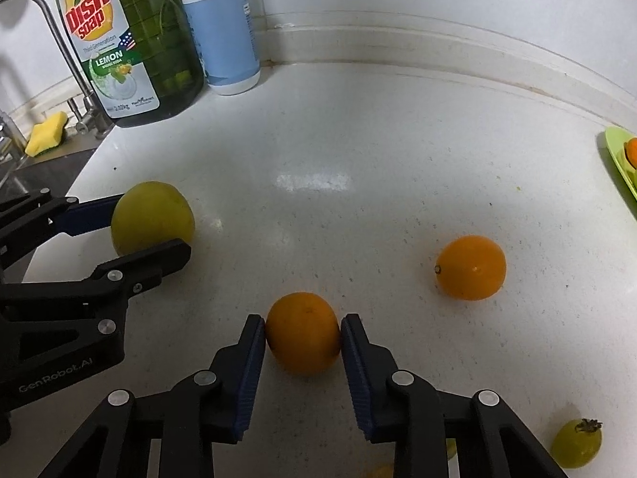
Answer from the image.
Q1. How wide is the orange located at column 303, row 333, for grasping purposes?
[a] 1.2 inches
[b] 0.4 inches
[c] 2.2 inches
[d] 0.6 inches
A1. a

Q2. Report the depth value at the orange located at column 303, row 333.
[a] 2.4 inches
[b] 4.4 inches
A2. b

